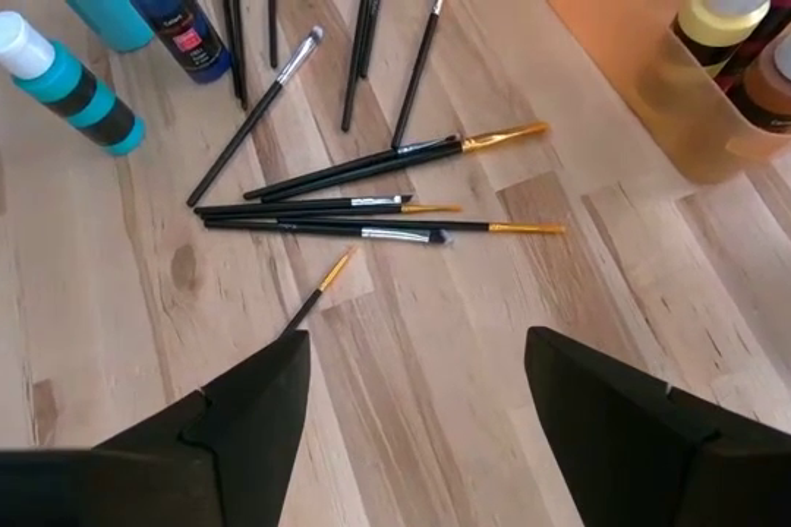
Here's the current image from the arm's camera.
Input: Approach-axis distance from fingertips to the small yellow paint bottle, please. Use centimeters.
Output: 14.5 cm
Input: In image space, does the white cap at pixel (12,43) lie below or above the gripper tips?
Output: above
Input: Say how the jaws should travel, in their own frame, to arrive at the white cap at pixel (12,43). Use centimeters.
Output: left 20.0 cm / up 7.7 cm / forward 16.9 cm
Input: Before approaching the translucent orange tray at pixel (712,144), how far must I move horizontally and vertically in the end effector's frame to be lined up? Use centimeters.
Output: right 15.5 cm / up 2.9 cm
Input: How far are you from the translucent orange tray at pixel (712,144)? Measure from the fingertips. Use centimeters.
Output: 21.6 cm
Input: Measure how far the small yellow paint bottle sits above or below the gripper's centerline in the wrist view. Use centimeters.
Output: up 8.3 cm
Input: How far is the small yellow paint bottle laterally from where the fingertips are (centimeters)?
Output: right 14.2 cm
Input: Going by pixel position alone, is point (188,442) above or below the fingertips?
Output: below
